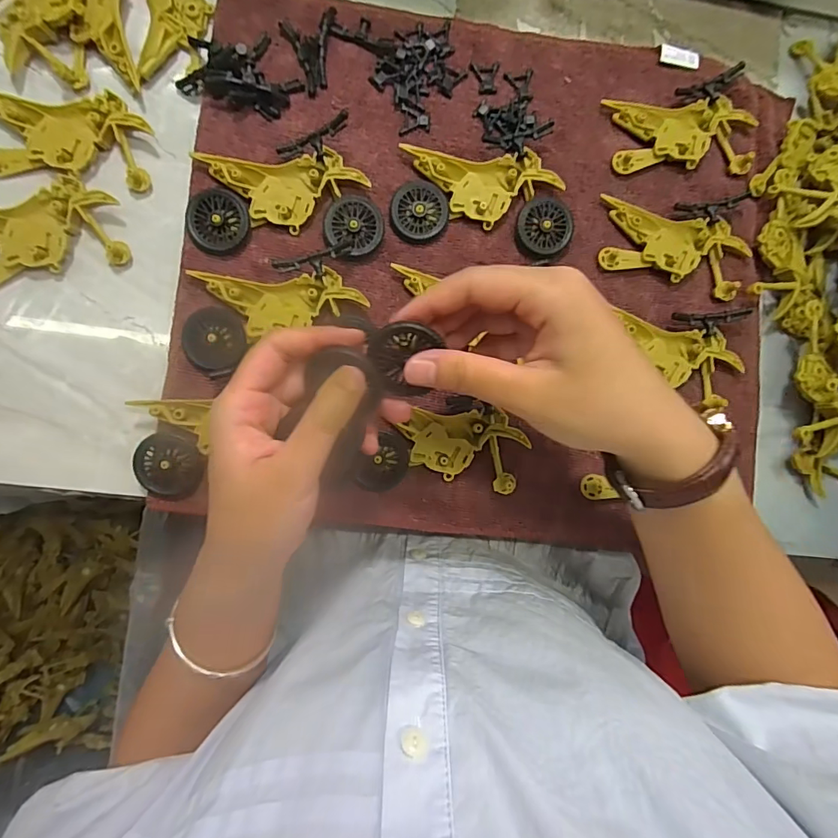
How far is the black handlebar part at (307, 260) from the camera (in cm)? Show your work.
Endpoints: (272, 267), (352, 246)
Real size ~ 5.1 cm
Size in pixels = sqrt((352 - 272)**2 + (267 - 246)**2) = 83 px
Focal length ~ 460 px
Distance from the camera = focal length * real size / size in pixels = 460 * 5.1 / 83 = 28.3 cm
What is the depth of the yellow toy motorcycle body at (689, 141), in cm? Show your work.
Endpoints: (612, 122), (758, 122)
Real size ~ 10.1 cm
Size in pixels = 758 - 612 = 146 px
Distance from the camera = focal length * real size / size in pixels = 460 * 10.1 / 146 = 31.8 cm
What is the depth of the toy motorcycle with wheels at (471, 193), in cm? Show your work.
Endpoints: (398, 145), (565, 189)
Real size ~ 11.2 cm
Size in pixels = sqrt((565 - 398)**2 + (189 - 145)**2) = 173 px
Distance from the camera = focal length * real size / size in pixels = 460 * 11.2 / 173 = 29.8 cm
